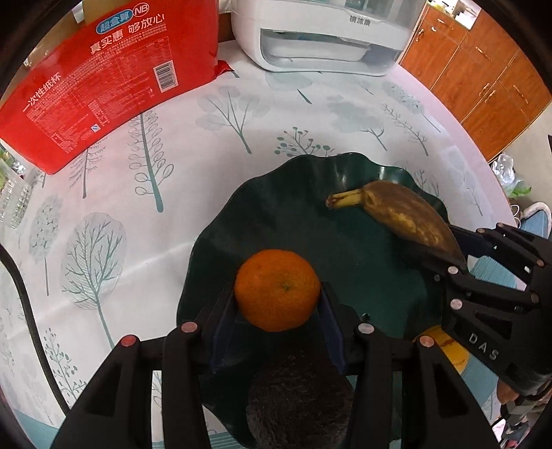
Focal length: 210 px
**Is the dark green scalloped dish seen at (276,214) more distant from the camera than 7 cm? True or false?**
true

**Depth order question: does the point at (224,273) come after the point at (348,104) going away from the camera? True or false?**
false

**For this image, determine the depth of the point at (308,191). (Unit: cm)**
~15.3 cm

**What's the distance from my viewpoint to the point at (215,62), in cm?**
~19.3 cm

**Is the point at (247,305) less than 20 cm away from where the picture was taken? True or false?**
true

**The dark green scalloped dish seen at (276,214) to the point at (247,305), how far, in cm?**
~6.8 cm

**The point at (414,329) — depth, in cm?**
~13.2 cm

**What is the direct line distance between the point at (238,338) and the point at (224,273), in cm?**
~4.3 cm

